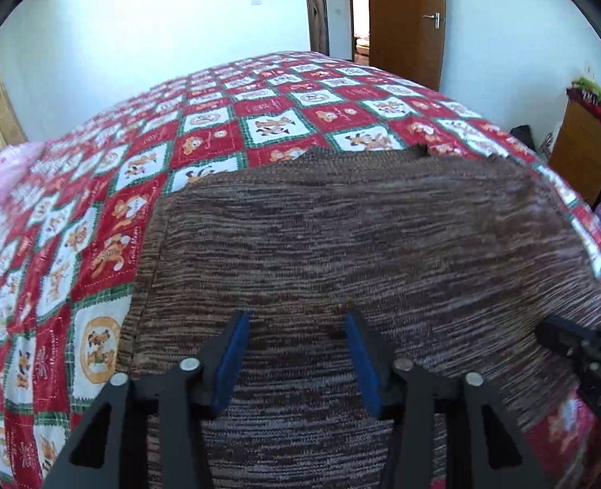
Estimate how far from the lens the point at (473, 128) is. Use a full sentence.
The z-distance from the camera to the point at (473, 128) is 12.2 inches.
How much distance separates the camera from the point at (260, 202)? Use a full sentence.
The z-distance from the camera to the point at (260, 202) is 7.3 inches.
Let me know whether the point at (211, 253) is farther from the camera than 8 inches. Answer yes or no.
no
